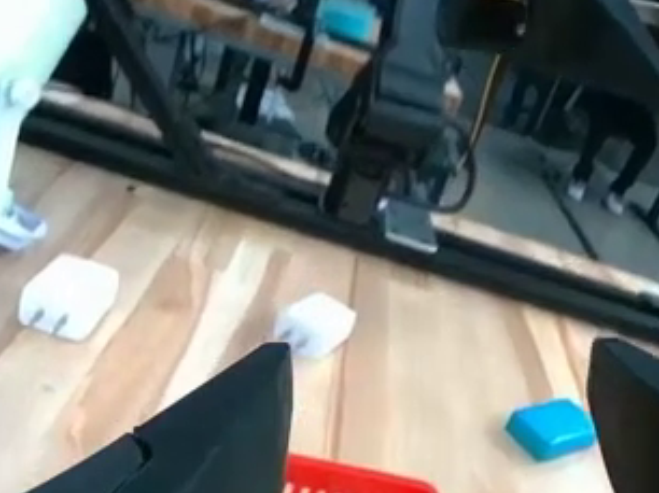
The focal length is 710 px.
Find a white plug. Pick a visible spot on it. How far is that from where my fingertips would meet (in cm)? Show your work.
Where the fingertips would meet: pixel (459, 377), depth: about 10.9 cm
White plug: pixel (72, 289), depth: about 39.9 cm
Ahead = object depth - fingertip depth = 39.9 - 10.9 = 29.0 cm
Right of the fingertips: about -19.3 cm
Down from the fingertips: about 0.0 cm
Straight-line distance = sqrt(ahead^2 + right^2 + down^2) = sqrt(29.0^2 + (-19.3)^2 + 0.0^2) = 34.8 cm
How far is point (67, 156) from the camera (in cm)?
61.5
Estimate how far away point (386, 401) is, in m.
0.454
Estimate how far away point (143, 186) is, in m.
0.614
